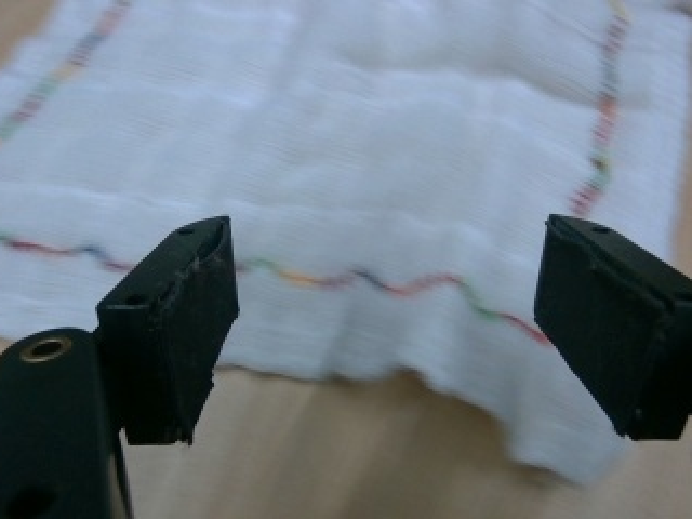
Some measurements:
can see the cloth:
Yes
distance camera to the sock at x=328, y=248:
Not in frame
